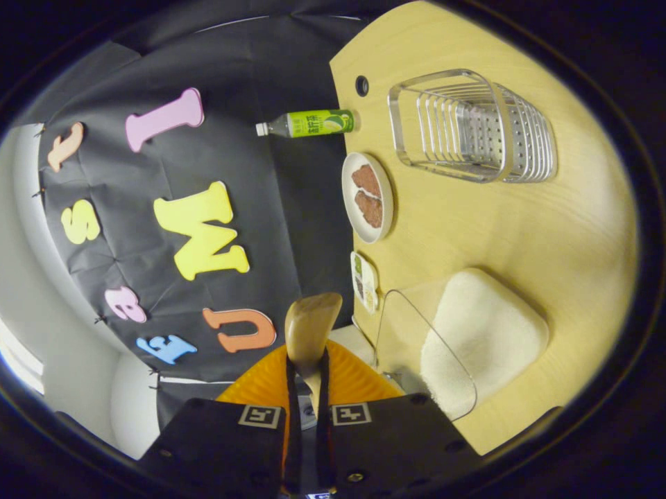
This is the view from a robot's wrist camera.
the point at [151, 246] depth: 59 cm
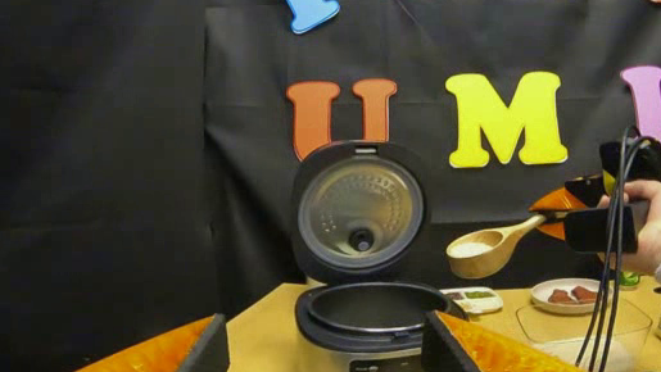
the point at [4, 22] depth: 57 cm
